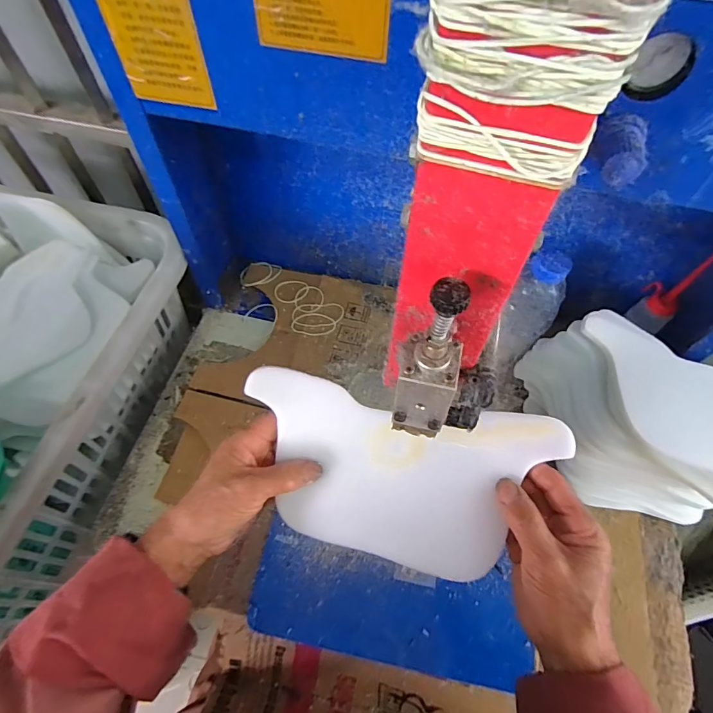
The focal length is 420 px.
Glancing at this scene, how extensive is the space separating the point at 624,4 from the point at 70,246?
2.048 ft

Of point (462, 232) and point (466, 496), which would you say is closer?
point (462, 232)

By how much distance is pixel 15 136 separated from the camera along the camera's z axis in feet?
2.169

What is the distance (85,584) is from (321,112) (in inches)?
16.05

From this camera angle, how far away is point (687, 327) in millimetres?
528

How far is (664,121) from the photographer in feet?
1.006

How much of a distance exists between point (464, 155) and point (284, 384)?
23.5 cm

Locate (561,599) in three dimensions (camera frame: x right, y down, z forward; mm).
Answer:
(137, 162, 281)

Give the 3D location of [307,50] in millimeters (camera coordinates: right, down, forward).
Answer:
(-38, -237, 326)

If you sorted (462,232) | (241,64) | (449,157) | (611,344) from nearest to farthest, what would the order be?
(449,157)
(462,232)
(241,64)
(611,344)

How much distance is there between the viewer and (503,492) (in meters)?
0.325

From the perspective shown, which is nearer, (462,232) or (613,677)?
(462,232)

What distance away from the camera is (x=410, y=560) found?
323 millimetres

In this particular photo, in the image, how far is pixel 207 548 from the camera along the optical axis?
12.75 inches

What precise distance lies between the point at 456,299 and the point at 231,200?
51.9 centimetres

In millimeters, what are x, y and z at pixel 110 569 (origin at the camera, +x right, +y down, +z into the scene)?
(-176, 152, 301)

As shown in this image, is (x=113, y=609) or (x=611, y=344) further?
(x=611, y=344)

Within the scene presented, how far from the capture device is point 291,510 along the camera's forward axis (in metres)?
0.351

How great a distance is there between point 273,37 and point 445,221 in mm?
246

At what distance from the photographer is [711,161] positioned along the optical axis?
324 mm

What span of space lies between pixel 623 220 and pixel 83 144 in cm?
81.2

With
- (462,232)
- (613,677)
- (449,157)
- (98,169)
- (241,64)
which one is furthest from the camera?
(98,169)

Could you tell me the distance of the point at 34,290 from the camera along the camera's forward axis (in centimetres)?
52.4
